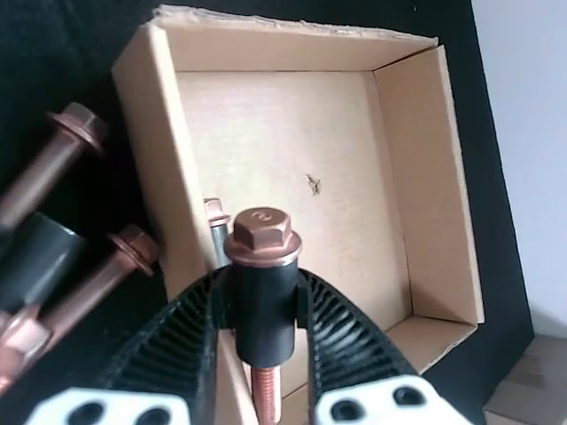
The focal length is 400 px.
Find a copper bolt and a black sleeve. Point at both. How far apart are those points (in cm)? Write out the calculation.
Copper bolt: pixel (258, 237), depth ≈ 10.9 cm
Black sleeve: pixel (263, 310), depth ≈ 11.5 cm
Offset in the image plane ≈ 2.1 cm
Depth offset = 11.5 - 10.9 = 0.6 cm
Total distance = √(offset in the image plane² + depth offset²) = √(2.1² + 0.6²) = 2.2 cm
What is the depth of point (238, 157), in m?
0.202
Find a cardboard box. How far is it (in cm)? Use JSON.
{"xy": [292, 124], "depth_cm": 22.7}
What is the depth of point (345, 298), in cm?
10.9
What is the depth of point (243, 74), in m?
0.207
